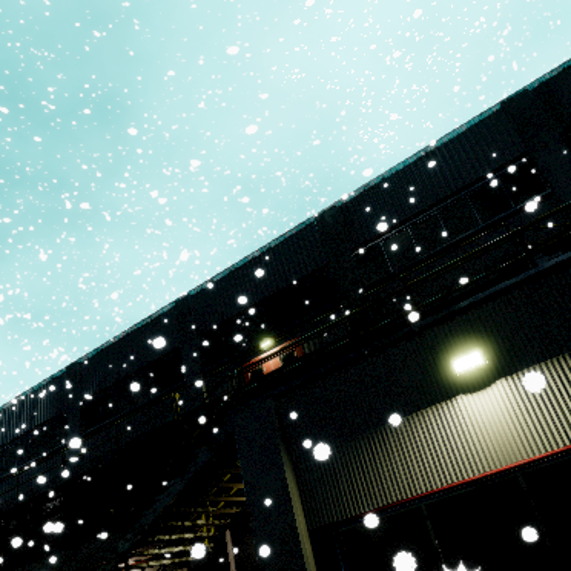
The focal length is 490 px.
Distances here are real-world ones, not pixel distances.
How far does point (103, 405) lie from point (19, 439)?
6.70 metres

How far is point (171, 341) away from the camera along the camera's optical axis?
2321 centimetres

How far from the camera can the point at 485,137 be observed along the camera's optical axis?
1791cm

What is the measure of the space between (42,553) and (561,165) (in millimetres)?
27330

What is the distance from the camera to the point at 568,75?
17.0m

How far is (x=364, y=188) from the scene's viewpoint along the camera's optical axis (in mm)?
19965

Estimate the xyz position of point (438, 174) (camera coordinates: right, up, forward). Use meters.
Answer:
(5.71, 4.05, 18.44)

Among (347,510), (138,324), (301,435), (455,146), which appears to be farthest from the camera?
(138,324)

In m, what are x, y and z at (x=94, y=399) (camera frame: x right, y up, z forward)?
(-9.61, -5.88, 24.90)

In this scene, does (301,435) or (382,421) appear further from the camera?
(301,435)

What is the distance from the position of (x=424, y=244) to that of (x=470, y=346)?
1078 centimetres

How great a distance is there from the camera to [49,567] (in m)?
20.4

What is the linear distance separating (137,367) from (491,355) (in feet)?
64.7

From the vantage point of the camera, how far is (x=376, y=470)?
761cm

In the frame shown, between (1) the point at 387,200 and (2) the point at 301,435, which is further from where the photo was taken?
(1) the point at 387,200

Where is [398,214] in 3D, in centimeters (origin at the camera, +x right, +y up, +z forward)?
(432, 263, 1879)

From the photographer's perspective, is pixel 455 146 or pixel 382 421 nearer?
pixel 382 421

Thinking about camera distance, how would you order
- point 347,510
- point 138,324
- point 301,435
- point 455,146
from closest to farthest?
point 347,510, point 301,435, point 455,146, point 138,324

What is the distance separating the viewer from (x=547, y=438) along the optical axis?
21.2 ft

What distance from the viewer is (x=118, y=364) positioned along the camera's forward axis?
81.1 ft

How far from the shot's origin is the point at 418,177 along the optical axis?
744 inches

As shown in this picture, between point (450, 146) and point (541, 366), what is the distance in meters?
13.5

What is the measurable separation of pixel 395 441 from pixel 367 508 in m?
1.15
